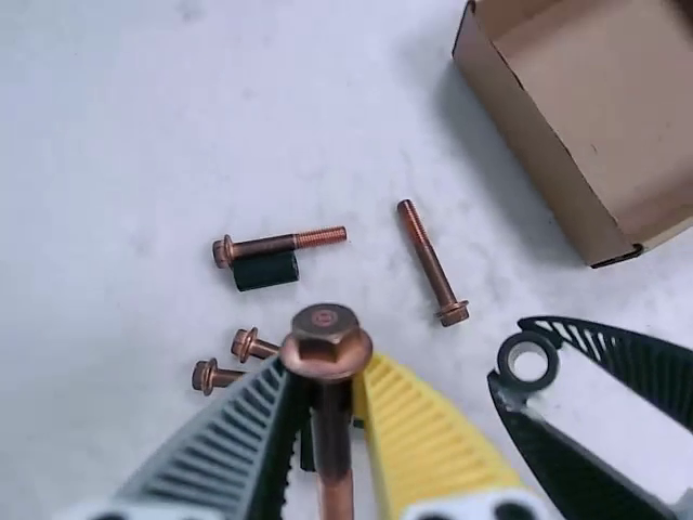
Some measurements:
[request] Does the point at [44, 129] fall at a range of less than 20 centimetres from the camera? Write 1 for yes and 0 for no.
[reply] 0
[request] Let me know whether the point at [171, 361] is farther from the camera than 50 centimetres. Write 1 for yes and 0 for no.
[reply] 0
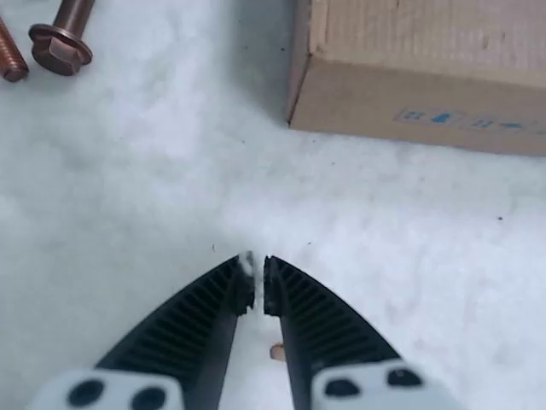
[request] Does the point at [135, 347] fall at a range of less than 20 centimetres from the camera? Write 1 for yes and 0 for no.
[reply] 1
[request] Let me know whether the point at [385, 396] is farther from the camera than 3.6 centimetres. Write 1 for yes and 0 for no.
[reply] 1
